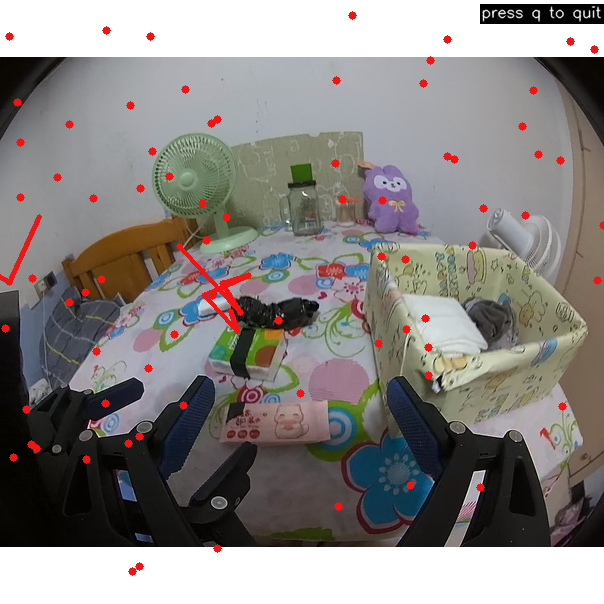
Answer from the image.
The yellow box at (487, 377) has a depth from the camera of 9.5 cm.
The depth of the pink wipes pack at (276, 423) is 17.5 cm.
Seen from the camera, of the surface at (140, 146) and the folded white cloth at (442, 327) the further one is the surface at (140, 146).
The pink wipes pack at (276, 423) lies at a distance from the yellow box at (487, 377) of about 15.7 cm.
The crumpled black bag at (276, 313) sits 27.0 cm from the camera.
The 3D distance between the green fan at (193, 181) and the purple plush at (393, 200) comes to 47.7 cm.
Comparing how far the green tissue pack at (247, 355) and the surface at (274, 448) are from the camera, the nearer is the surface at (274, 448).
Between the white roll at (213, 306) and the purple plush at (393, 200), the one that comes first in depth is the white roll.
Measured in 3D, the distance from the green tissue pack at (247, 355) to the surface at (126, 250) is 87.4 cm.
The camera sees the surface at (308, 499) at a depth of 12.8 cm.
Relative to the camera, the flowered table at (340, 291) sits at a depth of 33.9 cm.
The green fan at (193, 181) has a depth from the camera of 41.1 cm.
